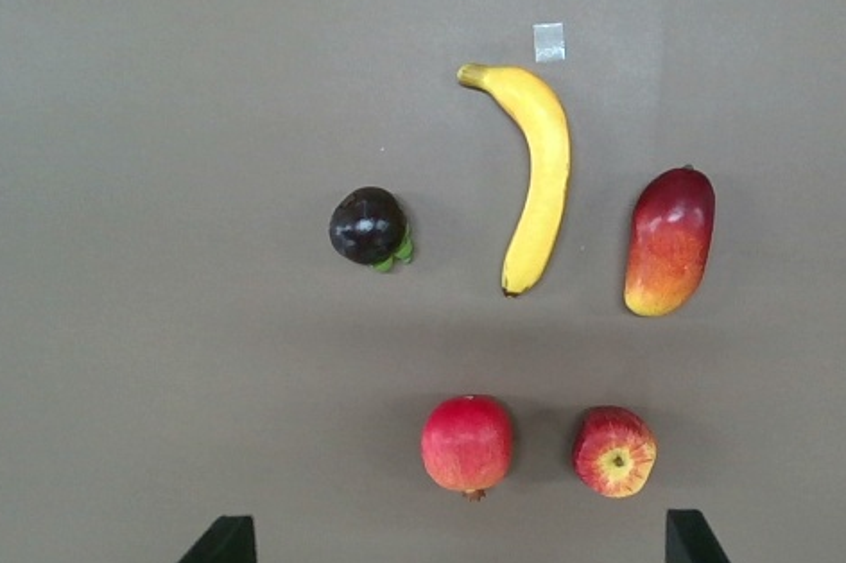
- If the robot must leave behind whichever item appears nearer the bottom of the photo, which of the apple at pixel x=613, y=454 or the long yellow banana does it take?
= the long yellow banana
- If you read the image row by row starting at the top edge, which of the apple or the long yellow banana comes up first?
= the long yellow banana
